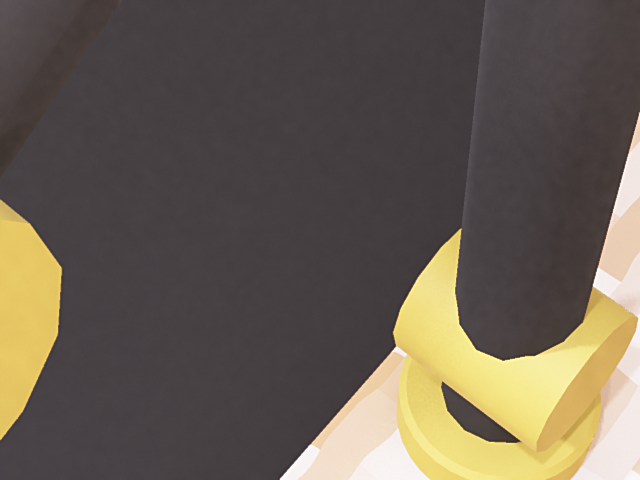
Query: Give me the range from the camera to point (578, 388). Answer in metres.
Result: Roughly 0.74 m from the viewpoint.
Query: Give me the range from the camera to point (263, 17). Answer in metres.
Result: Roughly 2.10 m from the viewpoint.
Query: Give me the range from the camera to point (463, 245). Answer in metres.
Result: Roughly 0.69 m from the viewpoint.
